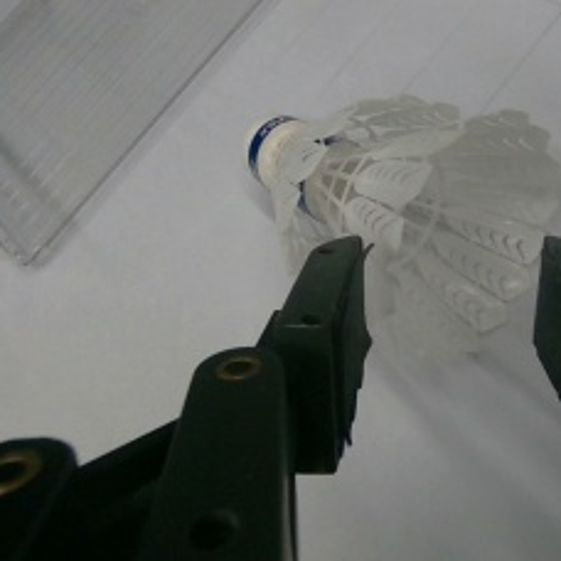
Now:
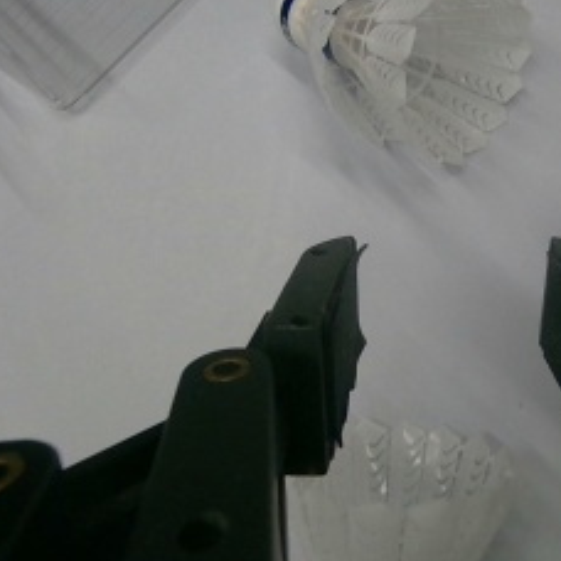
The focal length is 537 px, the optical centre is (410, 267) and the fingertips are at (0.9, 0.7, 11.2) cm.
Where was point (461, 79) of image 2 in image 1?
[471, 234]
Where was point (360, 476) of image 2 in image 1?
out of view
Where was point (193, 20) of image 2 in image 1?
[162, 151]
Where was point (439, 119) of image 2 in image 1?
[444, 285]
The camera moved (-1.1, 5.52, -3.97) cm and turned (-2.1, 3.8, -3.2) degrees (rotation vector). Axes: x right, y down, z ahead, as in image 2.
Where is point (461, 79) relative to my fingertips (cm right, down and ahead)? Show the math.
In image 1: (471, 234)
Lens distortion: small
With the camera's turn undone = (471, 234) rotated by (2.1, -3.8, 3.2) degrees = (438, 217)
Shift in y = 217 - 79 = 138 px
Pixels from centre = 217 - 267 = -50 px
Depth = (focal length · move down - pixels from centre · move ahead) / shift = (537 · 5.52 - (-50) · (-3.97)) / 138 = (2964.24 - 198.5) / 138 = 2765.74 / 138 = 20.0 cm
Right of the camera = (x - centre x) · depth / focal length = (461 - 410) · 20.0 / 537 = 1.9 cm
Down from the camera = (y - centre y) · depth / focal length = (79 - 267) · 20.0 / 537 = -7.0 cm
From the fingertips = (right, down, depth) - fingertips = (1.9, -7.0, 20.0) - (0.9, 0.7, 11.2) = (1.0, -7.7, 8.8) cm
Is that point where the fingertips would close? no
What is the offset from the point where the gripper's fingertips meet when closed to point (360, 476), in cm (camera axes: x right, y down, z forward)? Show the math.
In image 1: out of view, so can't triangulate
Depth by eye ≈ 16.7 cm
Right of the camera = (x - centre x) · depth / focal length = (360 - 410) · 16.7 / 537 = -1.6 cm
Down from the camera = (y - centre y) · depth / focal length = (476 - 267) · 16.7 / 537 = 6.5 cm
From the fingertips = (right, down, depth) - fingertips = (-1.6, 6.5, 16.7) - (0.9, 0.7, 11.2) = (-2.5, 5.8, 5.5) cm
Is that point where the fingertips would close? no
